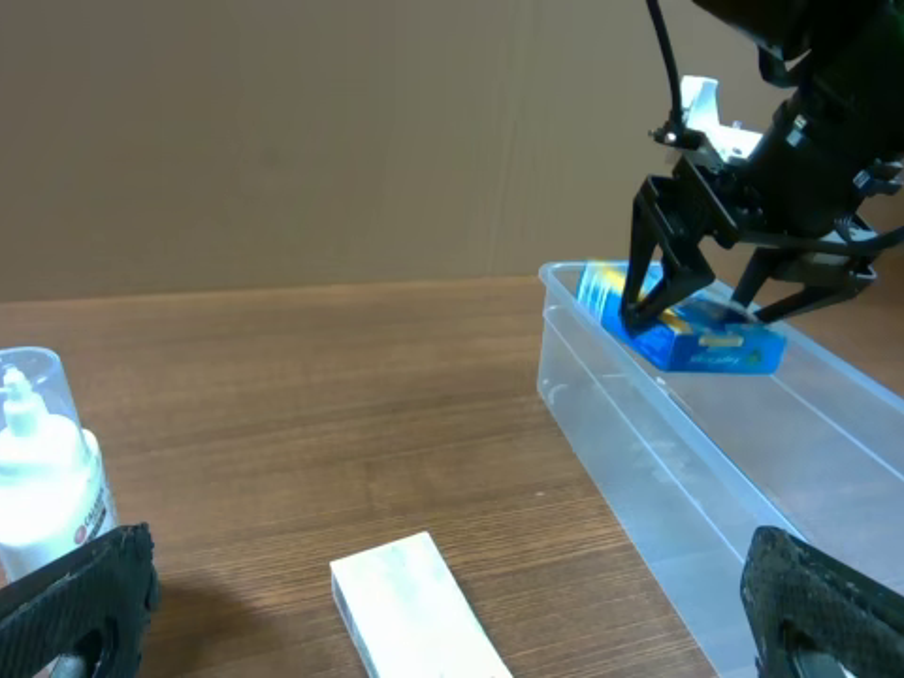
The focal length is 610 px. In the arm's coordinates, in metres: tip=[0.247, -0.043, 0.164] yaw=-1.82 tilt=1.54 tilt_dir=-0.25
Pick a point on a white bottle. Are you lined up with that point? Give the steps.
White bottle: at (51, 511)
Going straight down, the gripper lands: below the picture
Error right in the picture ≈ -0.131 m
Error up in the picture ≈ 0.087 m
Picture right, in the arm's axes = (cos(yaw), sin(yaw)) = (cos(-1.82), sin(-1.82)) = (-0.247, -0.969)
Picture up, in the arm's axes = (-sin(yaw), cos(yaw)) = (0.969, -0.247)
Move = error right * picture right + error up * picture up = -0.131 * (-0.247, -0.969) + 0.087 * (0.969, -0.247) = (0.117, 0.105) m
New position = tip + move = (0.247, -0.043) + (0.117, 0.105) = (0.364, 0.062) m
Distance to move = sqrt(0.117^2 + 0.105^2) = 0.157 m
Lined up (within 0.02 m)? 0.157 >= 0.02, so no
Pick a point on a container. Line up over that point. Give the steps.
Container: at (718, 452)
Going straight down, the gripper lands: below the picture
Error right in the picture ≈ 0.122 m
Error up in the picture ≈ 0.145 m
Picture right, in the arm's axes = (cos(yaw), sin(yaw)) = (cos(-1.82), sin(-1.82)) = (-0.247, -0.969)
Picture up, in the arm's axes = (-sin(yaw), cos(yaw)) = (0.969, -0.247)
Move = error right * picture right + error up * picture up = 0.122 * (-0.247, -0.969) + 0.145 * (0.969, -0.247) = (0.110, -0.154) m
New position = tip + move = (0.247, -0.043) + (0.110, -0.154) = (0.357, -0.197) m
Distance to move = sqrt(0.110^2 + (-0.154)^2) = 0.189 m
Already lined up (within 0.02 m)? 0.189 >= 0.02, so no
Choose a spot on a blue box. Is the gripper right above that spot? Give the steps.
Blue box: at (709, 338)
Going straight down, the gripper lands: below the picture
Error right in the picture ≈ 0.153 m
Error up in the picture ≈ 0.242 m
Picture right, in the arm's axes = (cos(yaw), sin(yaw)) = (cos(-1.82), sin(-1.82)) = (-0.247, -0.969)
Picture up, in the arm's axes = (-sin(yaw), cos(yaw)) = (0.969, -0.247)
Move = error right * picture right + error up * picture up = 0.153 * (-0.247, -0.969) + 0.242 * (0.969, -0.247) = (0.197, -0.208) m
New position = tip + move = (0.247, -0.043) + (0.197, -0.208) = (0.444, -0.251) m
Distance to move = sqrt(0.197^2 + (-0.208)^2) = 0.286 m
Lined up (within 0.02 m)? 0.286 >= 0.02, so no
